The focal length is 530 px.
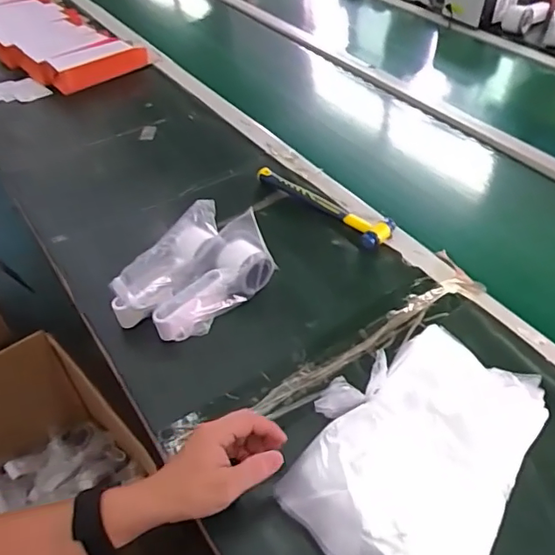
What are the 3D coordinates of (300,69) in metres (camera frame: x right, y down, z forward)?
(0.073, -0.656, 1.657)

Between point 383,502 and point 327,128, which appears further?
point 327,128

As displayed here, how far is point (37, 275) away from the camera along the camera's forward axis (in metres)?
1.99

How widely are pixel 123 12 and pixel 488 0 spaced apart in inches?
48.53

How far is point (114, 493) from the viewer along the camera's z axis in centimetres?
45.9

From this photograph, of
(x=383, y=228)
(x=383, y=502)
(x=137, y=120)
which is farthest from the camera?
(x=137, y=120)

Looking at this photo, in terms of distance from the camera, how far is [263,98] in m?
1.78

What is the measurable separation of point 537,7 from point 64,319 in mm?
1392

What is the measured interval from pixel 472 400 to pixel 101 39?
42.75 inches

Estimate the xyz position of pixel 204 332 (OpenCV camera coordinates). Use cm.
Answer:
(-9.0, 6.7, 64.7)

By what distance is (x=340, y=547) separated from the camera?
17.50 inches

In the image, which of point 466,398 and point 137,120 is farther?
point 137,120

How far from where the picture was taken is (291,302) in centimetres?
69.0

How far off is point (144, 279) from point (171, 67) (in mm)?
721

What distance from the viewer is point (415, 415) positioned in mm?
499

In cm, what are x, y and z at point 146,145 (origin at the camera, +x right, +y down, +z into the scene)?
(-24.1, -24.2, 96.6)

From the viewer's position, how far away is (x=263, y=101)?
178.2 cm

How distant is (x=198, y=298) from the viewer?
0.63 metres

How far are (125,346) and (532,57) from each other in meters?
1.15

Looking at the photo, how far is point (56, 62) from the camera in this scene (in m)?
1.09

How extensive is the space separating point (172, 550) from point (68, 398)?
0.54 m

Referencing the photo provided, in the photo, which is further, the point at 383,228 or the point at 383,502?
the point at 383,228

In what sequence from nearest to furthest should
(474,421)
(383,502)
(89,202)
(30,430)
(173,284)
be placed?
(383,502), (474,421), (173,284), (89,202), (30,430)
